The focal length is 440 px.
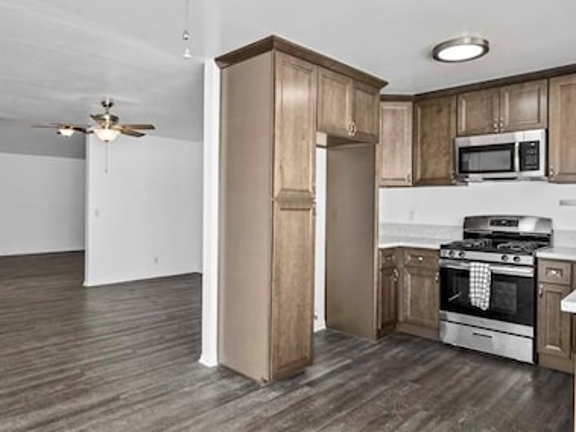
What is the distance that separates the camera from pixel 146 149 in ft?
25.1

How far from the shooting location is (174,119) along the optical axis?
6.16m

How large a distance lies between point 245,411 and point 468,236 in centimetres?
288

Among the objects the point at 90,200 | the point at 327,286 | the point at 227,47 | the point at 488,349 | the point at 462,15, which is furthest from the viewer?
the point at 90,200

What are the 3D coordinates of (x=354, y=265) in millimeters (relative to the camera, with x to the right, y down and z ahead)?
(658, 482, 4405)

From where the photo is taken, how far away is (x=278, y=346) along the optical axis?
10.9 feet

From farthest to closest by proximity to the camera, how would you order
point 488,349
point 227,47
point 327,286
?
1. point 327,286
2. point 488,349
3. point 227,47

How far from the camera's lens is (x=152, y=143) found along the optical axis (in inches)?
304

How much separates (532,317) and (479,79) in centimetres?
214

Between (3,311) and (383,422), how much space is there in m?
4.82

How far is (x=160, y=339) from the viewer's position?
4368mm

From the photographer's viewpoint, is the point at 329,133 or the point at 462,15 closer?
the point at 462,15

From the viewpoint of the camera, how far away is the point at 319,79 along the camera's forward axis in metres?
3.52

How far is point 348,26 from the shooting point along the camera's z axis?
2.84 meters

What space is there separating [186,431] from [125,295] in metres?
4.02

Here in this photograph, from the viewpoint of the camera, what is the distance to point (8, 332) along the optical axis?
453cm

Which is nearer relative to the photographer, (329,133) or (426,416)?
(426,416)

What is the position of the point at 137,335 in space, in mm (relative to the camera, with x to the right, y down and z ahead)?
(-1533, 1203, 4496)

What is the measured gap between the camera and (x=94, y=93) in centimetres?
466

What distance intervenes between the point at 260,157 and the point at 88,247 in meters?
4.85

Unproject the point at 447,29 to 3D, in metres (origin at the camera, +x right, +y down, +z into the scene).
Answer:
(1.05, -1.24, 2.88)

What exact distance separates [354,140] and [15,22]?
108 inches

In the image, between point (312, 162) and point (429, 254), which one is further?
point (429, 254)
